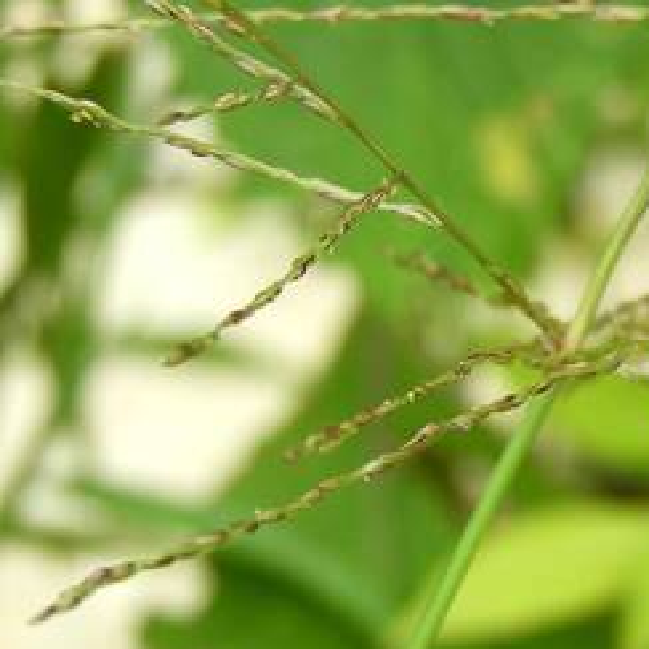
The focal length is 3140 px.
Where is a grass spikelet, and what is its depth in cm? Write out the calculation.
Location: (307, 496)
Endpoints: (35, 618), (610, 363)
Size in the image = √((610 − 35)² + (618 − 363)²) = 629 px
True size ≈ 3.4 cm
Depth = focal length × true size ÷ size in the image = 3140 × 3.4 ÷ 629 = 17.0 cm
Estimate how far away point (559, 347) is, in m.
0.189
